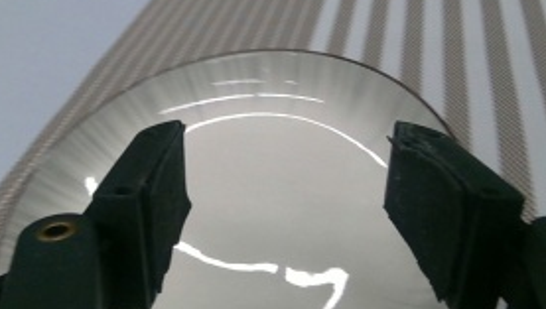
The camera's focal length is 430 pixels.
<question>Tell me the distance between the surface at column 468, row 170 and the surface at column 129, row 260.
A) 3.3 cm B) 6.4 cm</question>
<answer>B) 6.4 cm</answer>
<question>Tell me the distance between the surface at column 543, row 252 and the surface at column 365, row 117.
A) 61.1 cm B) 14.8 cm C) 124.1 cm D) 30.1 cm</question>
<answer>B) 14.8 cm</answer>
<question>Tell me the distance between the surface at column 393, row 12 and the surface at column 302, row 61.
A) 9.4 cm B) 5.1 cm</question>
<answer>A) 9.4 cm</answer>
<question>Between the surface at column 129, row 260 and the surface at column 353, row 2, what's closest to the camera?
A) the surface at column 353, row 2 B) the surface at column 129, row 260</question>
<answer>B) the surface at column 129, row 260</answer>
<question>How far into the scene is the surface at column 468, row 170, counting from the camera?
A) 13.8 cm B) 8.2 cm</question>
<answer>B) 8.2 cm</answer>
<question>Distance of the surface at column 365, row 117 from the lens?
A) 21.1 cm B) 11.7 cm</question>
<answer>A) 21.1 cm</answer>
